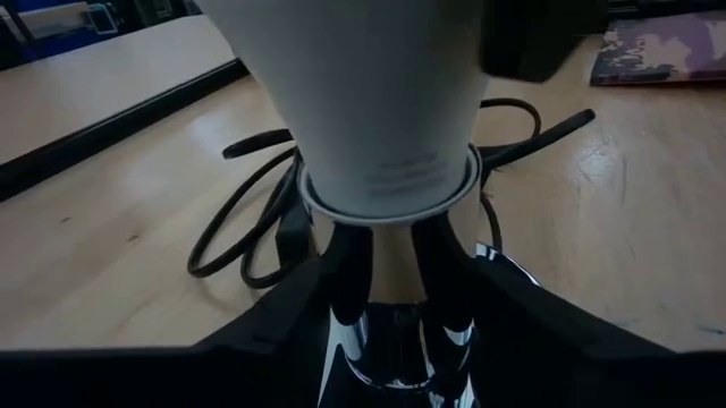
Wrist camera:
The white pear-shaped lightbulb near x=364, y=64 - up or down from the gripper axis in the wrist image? Up.
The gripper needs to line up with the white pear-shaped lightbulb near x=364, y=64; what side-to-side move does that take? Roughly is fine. Left: 10 millimetres.
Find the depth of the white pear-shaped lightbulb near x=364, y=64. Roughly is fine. 52 millimetres.
